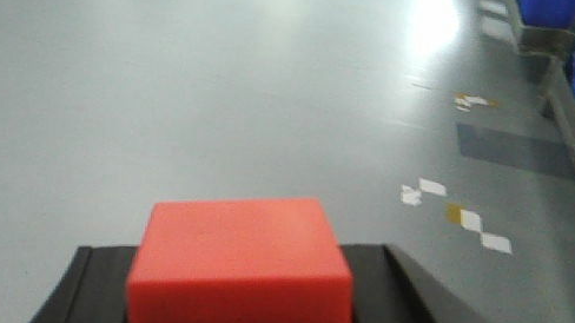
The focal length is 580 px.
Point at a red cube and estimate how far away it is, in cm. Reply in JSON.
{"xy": [240, 284], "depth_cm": 8.9}
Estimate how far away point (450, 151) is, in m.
1.767
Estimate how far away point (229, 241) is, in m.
0.098
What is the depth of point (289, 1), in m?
2.522
